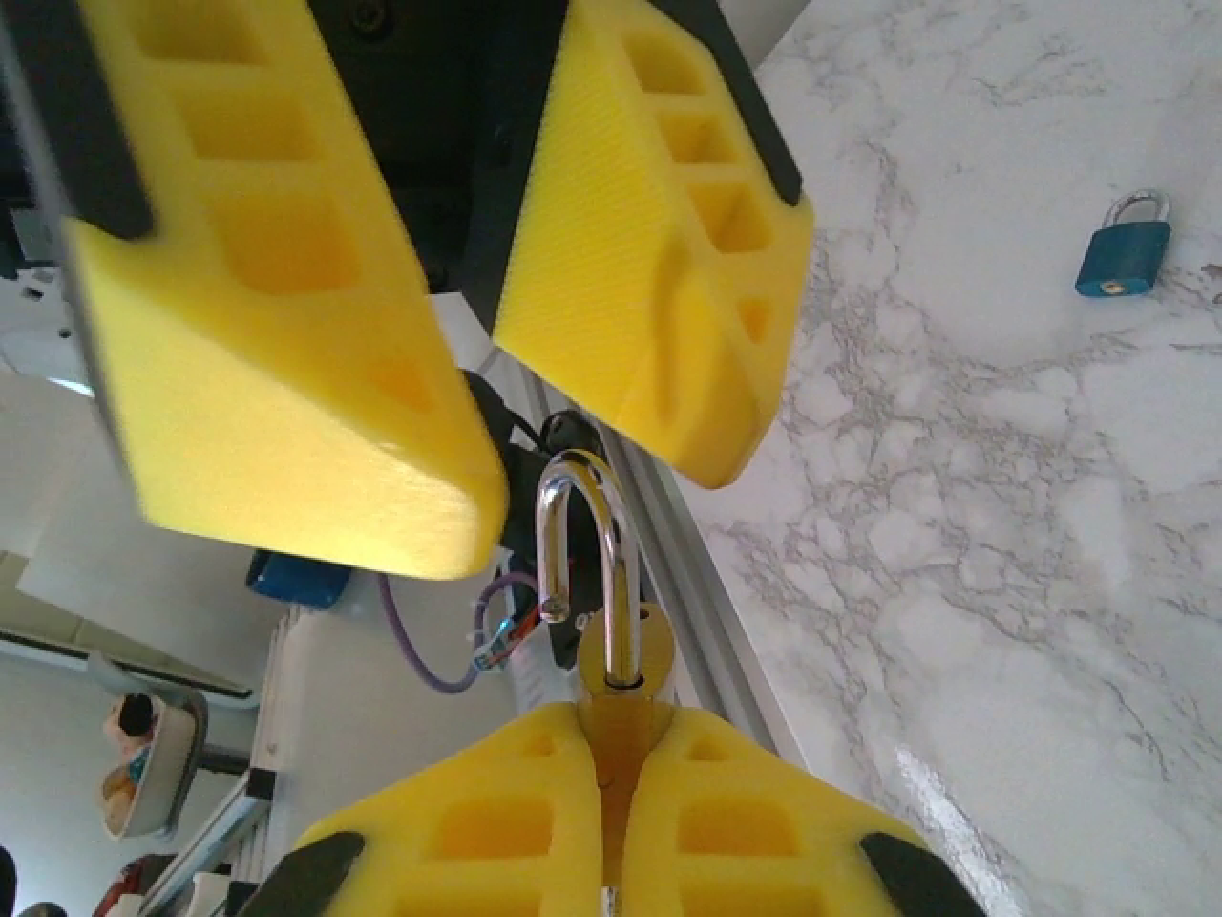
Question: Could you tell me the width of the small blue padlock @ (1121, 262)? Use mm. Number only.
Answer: 24

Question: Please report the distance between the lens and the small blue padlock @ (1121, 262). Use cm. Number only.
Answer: 26.9

